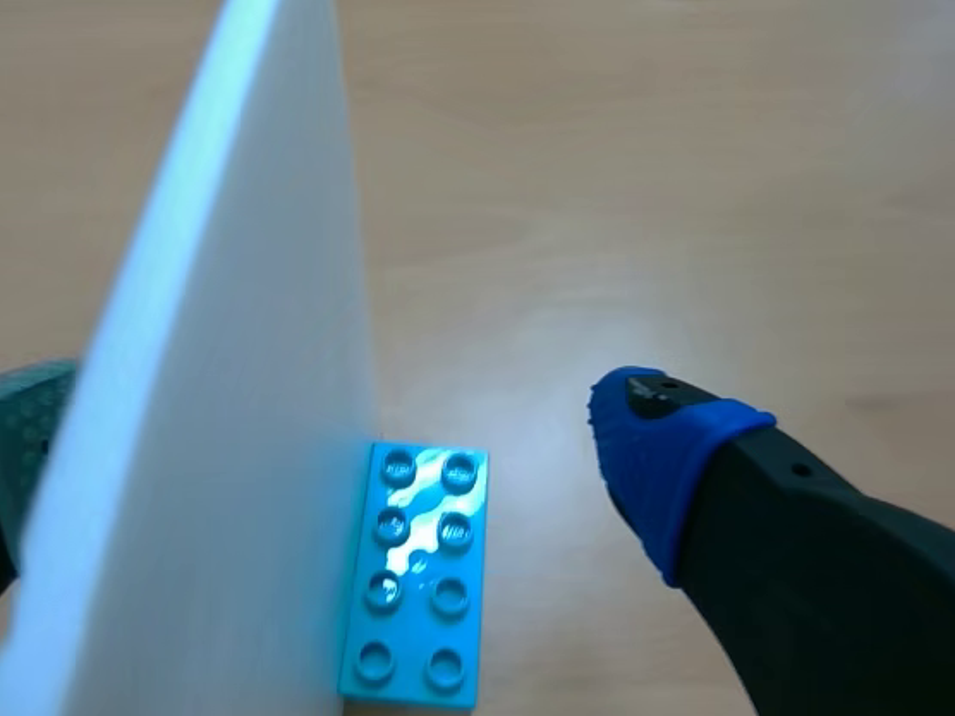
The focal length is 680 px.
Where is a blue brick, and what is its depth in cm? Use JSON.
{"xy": [413, 576], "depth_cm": 17.4}
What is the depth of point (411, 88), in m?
0.32
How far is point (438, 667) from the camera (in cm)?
16.4
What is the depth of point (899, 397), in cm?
23.0
